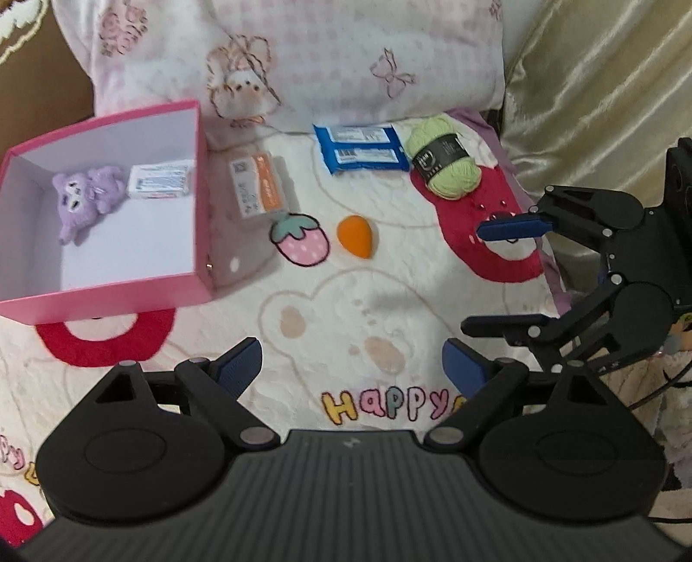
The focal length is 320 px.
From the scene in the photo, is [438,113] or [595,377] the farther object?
[438,113]

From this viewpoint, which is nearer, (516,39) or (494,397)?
(494,397)

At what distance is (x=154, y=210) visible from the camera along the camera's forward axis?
0.346 metres

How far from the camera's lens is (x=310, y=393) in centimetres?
31.3

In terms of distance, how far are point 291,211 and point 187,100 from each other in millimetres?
185

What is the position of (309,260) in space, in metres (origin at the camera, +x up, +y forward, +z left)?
(0.006, 0.374, 0.046)

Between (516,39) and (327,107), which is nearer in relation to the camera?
(327,107)

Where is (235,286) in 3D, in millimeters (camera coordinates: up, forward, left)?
(-24, 346, 126)

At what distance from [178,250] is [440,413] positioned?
360mm

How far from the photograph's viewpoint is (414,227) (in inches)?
16.49

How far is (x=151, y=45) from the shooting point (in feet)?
0.854

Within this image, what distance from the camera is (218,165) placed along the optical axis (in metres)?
0.385

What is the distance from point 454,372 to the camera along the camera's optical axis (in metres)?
0.125

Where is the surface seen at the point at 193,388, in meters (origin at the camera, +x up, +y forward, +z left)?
(-0.033, 0.075, 0.041)

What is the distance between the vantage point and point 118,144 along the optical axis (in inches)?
11.87

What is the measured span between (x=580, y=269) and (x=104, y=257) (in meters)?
0.943

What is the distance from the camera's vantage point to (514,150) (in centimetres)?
80.5

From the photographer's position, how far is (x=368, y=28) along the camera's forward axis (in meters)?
0.347

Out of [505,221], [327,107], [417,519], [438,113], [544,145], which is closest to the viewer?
[417,519]

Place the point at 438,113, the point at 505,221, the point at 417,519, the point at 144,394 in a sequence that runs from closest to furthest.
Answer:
the point at 417,519
the point at 144,394
the point at 505,221
the point at 438,113

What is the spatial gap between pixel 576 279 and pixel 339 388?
72.1cm

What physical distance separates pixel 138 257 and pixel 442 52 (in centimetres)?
50.0

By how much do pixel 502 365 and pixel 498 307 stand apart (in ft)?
1.126
